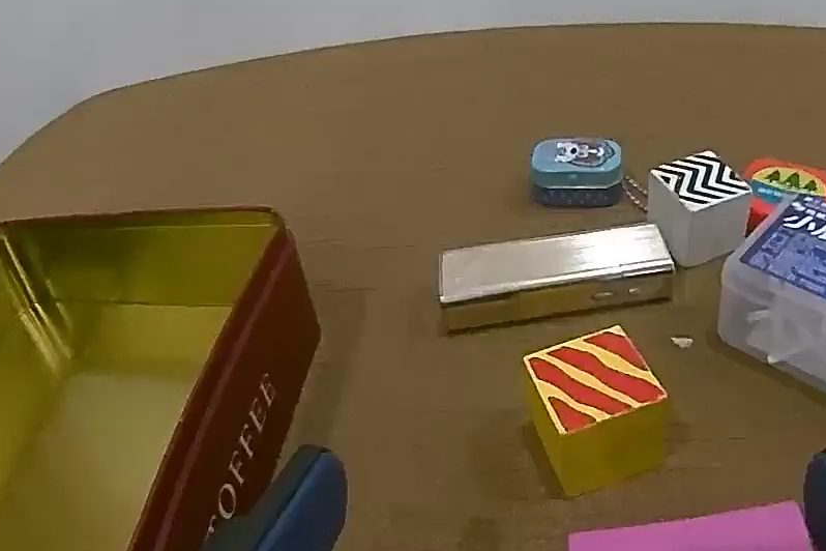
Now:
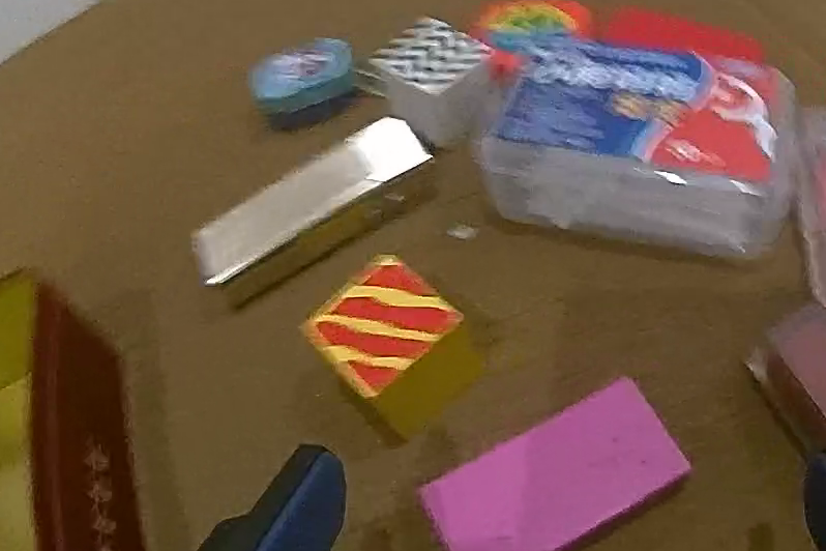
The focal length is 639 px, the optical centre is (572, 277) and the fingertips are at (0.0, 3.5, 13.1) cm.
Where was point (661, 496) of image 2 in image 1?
out of view
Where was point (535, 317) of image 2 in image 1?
[724, 431]
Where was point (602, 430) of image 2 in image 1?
[755, 540]
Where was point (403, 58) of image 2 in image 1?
[674, 174]
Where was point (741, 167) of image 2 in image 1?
out of view
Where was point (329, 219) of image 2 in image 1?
[565, 284]
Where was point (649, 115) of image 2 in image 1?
out of view
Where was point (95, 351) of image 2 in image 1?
[303, 312]
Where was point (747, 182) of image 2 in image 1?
out of view
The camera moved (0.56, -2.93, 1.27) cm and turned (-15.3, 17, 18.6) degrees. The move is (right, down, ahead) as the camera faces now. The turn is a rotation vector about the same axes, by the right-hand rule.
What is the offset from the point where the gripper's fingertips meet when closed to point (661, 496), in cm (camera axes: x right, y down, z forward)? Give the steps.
In image 1: out of view, so can't triangulate
Estimated depth: about 18.4 cm
Right of the camera: about 2.7 cm
Down from the camera: about 6.6 cm
Offset = (right, down, depth) - fingertips = (2.7, 6.6, 18.4) - (0.0, 3.5, 13.1) = (2.7, 3.1, 5.3) cm
Would the fingertips close on that exact spot? no
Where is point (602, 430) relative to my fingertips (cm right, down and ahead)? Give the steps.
In image 1: (755, 540)
Lens distortion: too large to triangulate
Estimated depth: about 18.4 cm
Right of the camera = (x - centre x) * depth / focal length = (602 - 572) * 18.4 / 639 = 0.9 cm
Down from the camera = (y - centre y) * depth / focal length = (430 - 277) * 18.4 / 639 = 4.4 cm
Offset = (right, down, depth) - fingertips = (0.9, 4.4, 18.4) - (0.0, 3.5, 13.1) = (0.9, 0.9, 5.3) cm
Would the fingertips close on that exact spot? no
